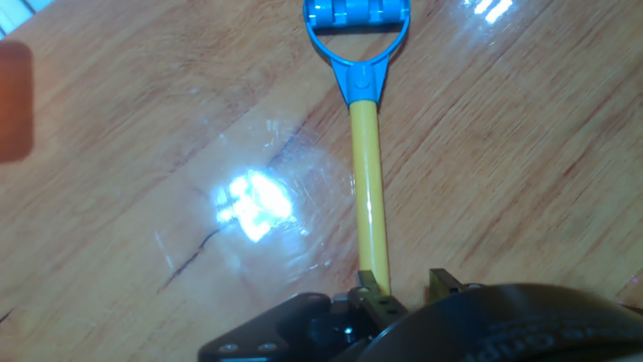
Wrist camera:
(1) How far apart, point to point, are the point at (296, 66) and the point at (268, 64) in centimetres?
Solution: 2.1 cm
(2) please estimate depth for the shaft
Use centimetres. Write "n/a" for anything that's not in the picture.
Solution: 31.4 cm
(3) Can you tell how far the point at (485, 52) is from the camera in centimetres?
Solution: 34.6 cm
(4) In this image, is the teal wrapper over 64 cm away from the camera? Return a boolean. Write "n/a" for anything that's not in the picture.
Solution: n/a
